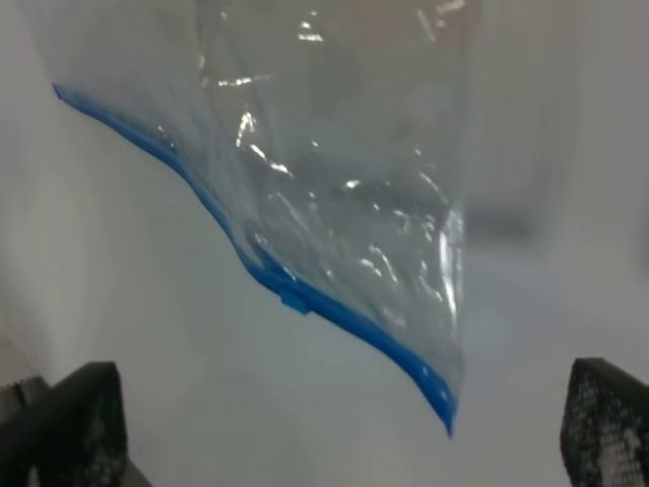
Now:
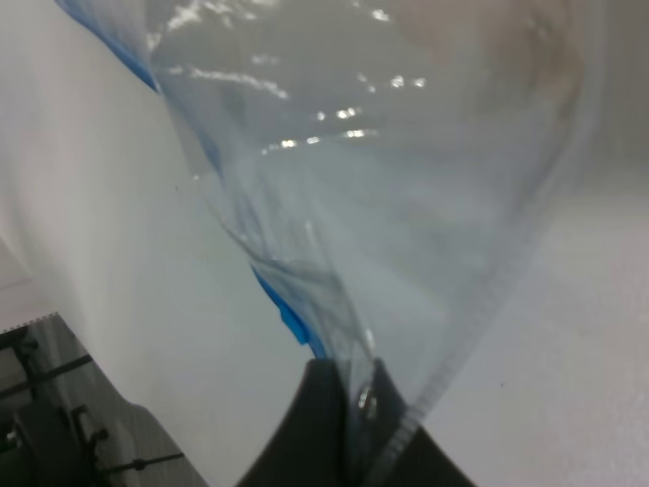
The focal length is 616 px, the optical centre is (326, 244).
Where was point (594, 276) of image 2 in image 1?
[458, 237]
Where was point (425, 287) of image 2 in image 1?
[350, 269]
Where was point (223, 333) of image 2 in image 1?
[190, 341]
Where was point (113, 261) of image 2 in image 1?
[90, 292]
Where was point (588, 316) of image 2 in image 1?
[457, 268]
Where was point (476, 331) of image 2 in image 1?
[386, 296]
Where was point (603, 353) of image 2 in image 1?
[469, 294]
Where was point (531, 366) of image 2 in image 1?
[425, 316]
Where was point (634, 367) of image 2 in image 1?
[488, 301]
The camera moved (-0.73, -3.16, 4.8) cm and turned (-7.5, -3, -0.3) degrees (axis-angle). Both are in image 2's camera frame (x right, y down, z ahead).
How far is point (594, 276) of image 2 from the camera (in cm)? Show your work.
In image 1: (458, 237)
Lens distortion: small
With the camera's turn undone = (458, 237) rotated by (7.5, 3, 0.3) degrees = (494, 156)
Disparity in y = 156 − 276 = -120 px
Pixels from centre = 156 − 244 = -88 px
Depth = (focal length × move down − pixels from centre × move ahead) / disparity = (616 × (-3.16) − (-88) × 4.8) / (-120) = (-1946.56 − (-422.4)) / (-120) = -1524.16 / (-120) = 12.7 cm
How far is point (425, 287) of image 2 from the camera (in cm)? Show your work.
In image 1: (350, 269)
Lens distortion: small
With the camera's turn undone = (350, 269) rotated by (7.5, 3, 0.3) degrees = (383, 188)
Disparity in y = 188 − 287 = -99 px
Pixels from centre = 188 − 244 = -56 px
Depth = (focal length × move down − pixels from centre × move ahead) / disparity = (616 × (-3.16) − (-56) × 4.8) / (-99) = (-1946.56 − (-268.8)) / (-99) = -1677.76 / (-99) = 16.9 cm
